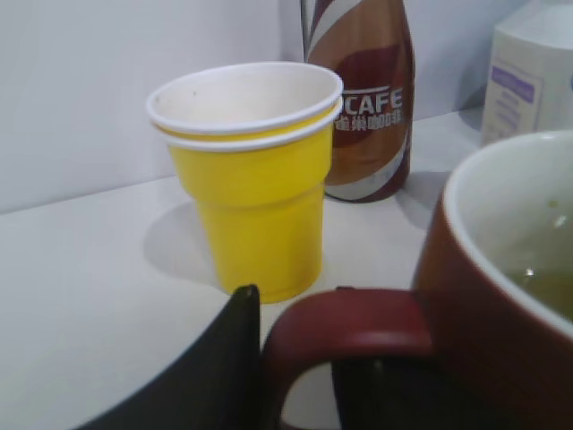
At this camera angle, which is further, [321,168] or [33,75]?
[33,75]

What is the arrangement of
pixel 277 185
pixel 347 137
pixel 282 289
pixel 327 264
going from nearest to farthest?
pixel 277 185 < pixel 282 289 < pixel 327 264 < pixel 347 137

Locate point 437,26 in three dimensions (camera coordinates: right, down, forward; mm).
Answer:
(104, -120, 307)

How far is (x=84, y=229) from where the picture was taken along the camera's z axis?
0.239 metres

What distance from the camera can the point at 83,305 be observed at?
0.188m

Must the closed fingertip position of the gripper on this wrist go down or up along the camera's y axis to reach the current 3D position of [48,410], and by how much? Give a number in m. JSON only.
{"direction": "down", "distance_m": 0.034}

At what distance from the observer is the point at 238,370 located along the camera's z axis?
0.267 ft

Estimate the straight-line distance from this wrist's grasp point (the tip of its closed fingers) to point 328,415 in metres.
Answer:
0.036

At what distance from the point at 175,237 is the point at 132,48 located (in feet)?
0.356

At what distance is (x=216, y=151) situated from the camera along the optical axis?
0.439 ft

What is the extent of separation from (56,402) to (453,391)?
0.135 m

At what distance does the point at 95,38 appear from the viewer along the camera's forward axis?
9.35 inches

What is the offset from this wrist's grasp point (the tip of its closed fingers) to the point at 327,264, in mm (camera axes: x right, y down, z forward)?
(16, -6, 78)

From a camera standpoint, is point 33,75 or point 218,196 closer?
point 218,196

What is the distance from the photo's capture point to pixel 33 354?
16.8cm

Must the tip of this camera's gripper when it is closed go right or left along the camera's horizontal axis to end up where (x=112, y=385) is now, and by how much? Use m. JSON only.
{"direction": "left", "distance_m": 0.063}

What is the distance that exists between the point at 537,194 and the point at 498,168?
12 millimetres

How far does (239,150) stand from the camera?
0.133 m

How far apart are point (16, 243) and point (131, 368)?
0.398 feet

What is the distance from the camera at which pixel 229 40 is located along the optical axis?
260 mm

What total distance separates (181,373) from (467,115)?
0.314 m

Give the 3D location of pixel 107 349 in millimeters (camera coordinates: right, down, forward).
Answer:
(-67, 56, 167)

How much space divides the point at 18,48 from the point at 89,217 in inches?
3.69

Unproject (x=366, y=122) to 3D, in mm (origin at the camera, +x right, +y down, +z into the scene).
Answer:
(39, -38, 213)

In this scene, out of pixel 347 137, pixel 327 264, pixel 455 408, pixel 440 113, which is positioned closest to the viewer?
pixel 455 408

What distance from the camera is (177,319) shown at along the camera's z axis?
0.578ft

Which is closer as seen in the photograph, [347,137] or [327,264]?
[327,264]
